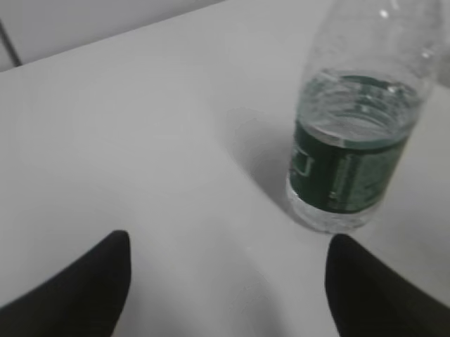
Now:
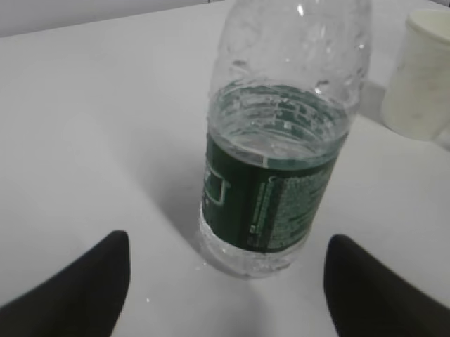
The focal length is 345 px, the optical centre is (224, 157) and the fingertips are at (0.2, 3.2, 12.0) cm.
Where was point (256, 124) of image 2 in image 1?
[337, 109]
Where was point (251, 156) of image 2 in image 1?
[332, 139]
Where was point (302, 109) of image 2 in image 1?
[380, 96]
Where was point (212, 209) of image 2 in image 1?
[299, 179]
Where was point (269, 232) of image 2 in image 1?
[347, 197]
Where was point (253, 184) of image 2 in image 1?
[333, 160]
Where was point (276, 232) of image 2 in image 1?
[353, 197]
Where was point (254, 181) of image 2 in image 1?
[334, 158]
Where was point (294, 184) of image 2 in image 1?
[369, 159]
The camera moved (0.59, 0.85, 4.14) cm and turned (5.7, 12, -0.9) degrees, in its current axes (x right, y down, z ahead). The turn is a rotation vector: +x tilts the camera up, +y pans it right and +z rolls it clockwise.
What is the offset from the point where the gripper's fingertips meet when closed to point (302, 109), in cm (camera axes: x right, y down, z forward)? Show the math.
Match in image 1: (380, 96)
Lens distortion: small
Corrected for the turn = (380, 96) rotated by (-5.7, -12, 0.9) degrees = (299, 136)
Parallax in y = 136 - 109 = 27 px
Pixels from centre = 136 - 157 = -21 px
Depth = (focal length * move down - pixels from centre * move ahead) / parallax = (345 * 0.85 - (-21) * 4.14) / 27 = (293.25 - (-86.94)) / 27 = 380.19 / 27 = 14.1 cm
Right of the camera = (x - centre x) * depth / focal length = (302 - 224) * 14.1 / 345 = 3.2 cm
Down from the camera = (y - centre y) * depth / focal length = (109 - 157) * 14.1 / 345 = -2.0 cm
Offset = (right, down, depth) - fingertips = (3.2, -2.0, 14.1) - (0.2, 3.2, 12.0) = (3.0, -5.2, 2.1) cm
Is that point where the fingertips would close? no
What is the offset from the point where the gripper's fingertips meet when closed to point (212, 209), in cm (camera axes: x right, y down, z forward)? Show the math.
Match in image 1: (299, 179)
Lens distortion: small
Corrected for the turn = (299, 179) rotated by (-5.7, -12, 0.9) degrees = (225, 214)
Parallax in x = 225 - 212 = 13 px
Pixels from centre = 225 - 224 = 1 px
Depth = (focal length * move right - pixels from centre * move ahead) / parallax = (345 * 0.59 - 1 * 4.14) / 13 = (203.55 - 4.14) / 13 = 199.41 / 13 = 15.3 cm
Right of the camera = (x - centre x) * depth / focal length = (212 - 224) * 15.3 / 345 = -0.5 cm
Down from the camera = (y - centre y) * depth / focal length = (209 - 157) * 15.3 / 345 = 2.3 cm
Offset = (right, down, depth) - fingertips = (-0.5, 2.3, 15.3) - (0.2, 3.2, 12.0) = (-0.7, -0.9, 3.3) cm
Is that point where the fingertips would close? no
